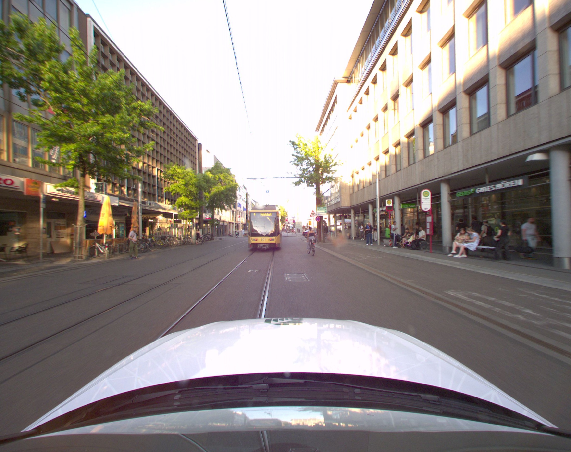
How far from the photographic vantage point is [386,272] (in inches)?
332

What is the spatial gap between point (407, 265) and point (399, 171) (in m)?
9.39

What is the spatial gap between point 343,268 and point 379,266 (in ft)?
5.57

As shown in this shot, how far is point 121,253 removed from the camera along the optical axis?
52.9 ft

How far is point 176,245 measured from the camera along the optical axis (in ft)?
74.2

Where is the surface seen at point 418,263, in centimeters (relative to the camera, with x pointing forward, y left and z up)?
(1010, -560, -154)

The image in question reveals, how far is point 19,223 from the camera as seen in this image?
1307 cm

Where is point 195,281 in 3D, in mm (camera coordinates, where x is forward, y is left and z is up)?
(7295, 2795, -1697)

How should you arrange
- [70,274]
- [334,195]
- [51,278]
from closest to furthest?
1. [51,278]
2. [70,274]
3. [334,195]

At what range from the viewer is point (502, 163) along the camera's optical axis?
32.0 feet

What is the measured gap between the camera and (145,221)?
2577cm

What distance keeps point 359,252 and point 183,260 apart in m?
10.4

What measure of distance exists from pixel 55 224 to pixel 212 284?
616 inches

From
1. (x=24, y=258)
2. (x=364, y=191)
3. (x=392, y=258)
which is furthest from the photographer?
(x=364, y=191)

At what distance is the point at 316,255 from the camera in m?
14.2

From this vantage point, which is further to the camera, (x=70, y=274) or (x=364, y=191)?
(x=364, y=191)

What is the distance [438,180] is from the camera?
12949 mm

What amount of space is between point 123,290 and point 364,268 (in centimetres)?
807

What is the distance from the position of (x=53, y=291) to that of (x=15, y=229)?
11152mm

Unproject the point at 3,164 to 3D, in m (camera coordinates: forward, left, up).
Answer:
(11.95, 14.47, 3.09)

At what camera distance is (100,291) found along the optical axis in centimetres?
634

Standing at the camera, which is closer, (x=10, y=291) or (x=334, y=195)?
(x=10, y=291)

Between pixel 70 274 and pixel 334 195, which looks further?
pixel 334 195
